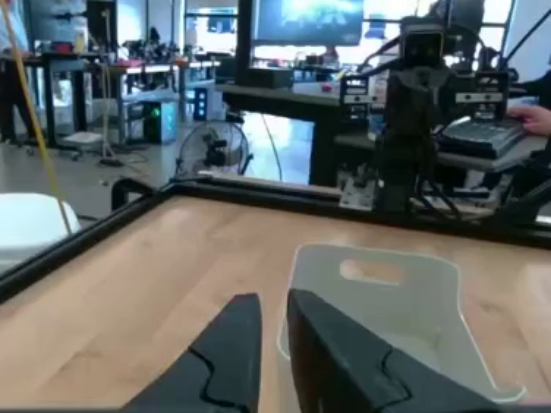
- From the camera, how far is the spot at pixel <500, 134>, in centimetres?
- I'd say 106.8 centimetres.
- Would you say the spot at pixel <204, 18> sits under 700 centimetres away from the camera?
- Yes
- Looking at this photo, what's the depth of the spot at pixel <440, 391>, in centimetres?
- Its depth is about 6.3 centimetres.
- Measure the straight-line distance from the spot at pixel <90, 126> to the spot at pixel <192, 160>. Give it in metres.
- Looks like 1.692 metres.
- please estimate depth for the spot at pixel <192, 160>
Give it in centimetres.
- Maybe 348.2 centimetres.
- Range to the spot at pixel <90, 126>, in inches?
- Depth: 179.6 inches.
